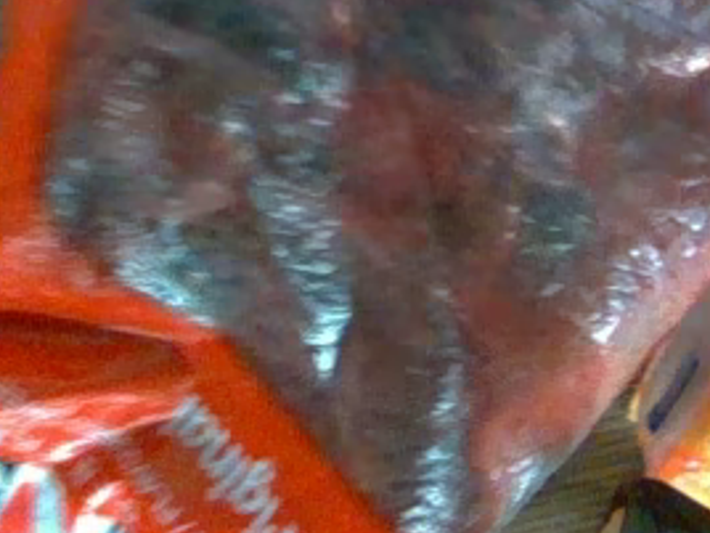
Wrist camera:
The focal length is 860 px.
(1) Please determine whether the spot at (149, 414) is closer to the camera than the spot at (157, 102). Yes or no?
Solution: No.
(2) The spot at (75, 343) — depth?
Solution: 0.116 m.
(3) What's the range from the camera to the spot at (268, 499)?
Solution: 0.106 m.
